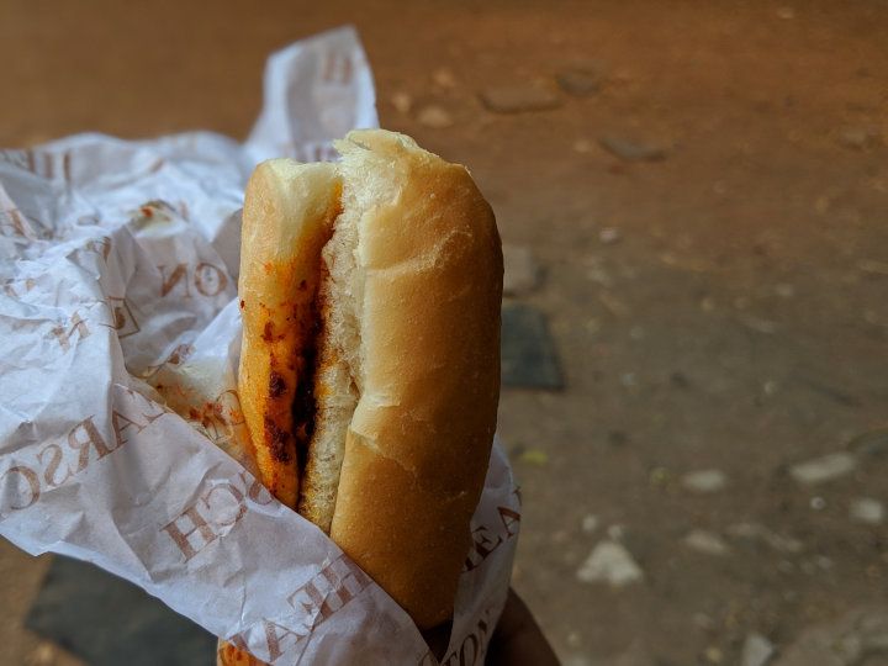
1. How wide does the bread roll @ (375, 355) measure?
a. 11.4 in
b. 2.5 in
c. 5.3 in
b
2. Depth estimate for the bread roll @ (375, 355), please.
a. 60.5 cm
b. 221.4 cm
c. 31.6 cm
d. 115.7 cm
c
